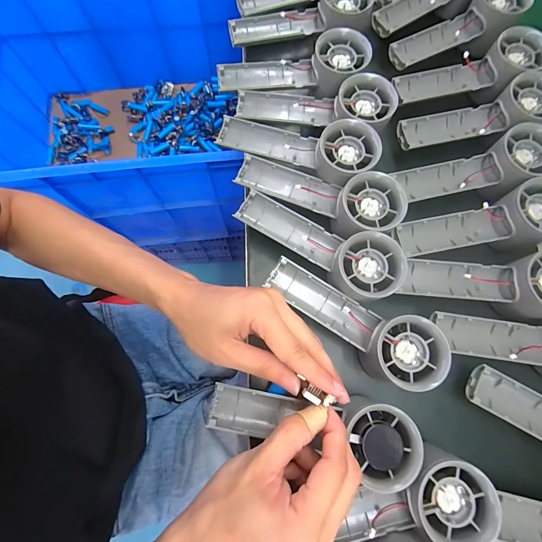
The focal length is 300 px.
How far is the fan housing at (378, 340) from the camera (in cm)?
27.2
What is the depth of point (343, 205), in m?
0.276
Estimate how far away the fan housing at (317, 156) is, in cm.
30.5
